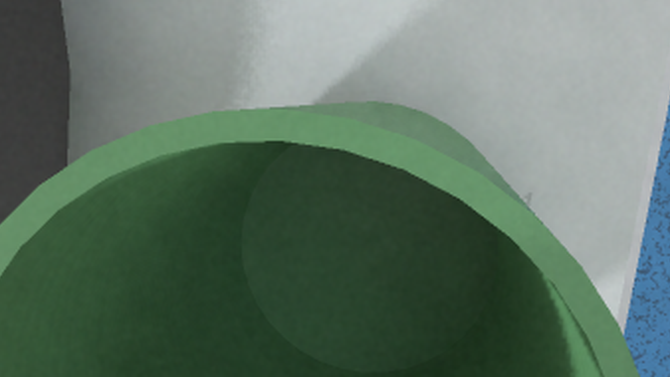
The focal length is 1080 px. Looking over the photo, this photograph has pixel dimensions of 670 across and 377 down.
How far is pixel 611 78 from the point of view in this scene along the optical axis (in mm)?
180

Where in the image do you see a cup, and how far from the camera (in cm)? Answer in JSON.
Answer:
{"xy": [286, 330], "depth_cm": 19.4}

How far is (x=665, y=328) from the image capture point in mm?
1059

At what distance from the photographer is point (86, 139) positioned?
0.196 metres

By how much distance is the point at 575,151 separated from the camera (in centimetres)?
18.4

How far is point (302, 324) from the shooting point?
19.3 centimetres

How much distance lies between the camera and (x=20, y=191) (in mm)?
182

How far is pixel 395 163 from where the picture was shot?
3.88 inches
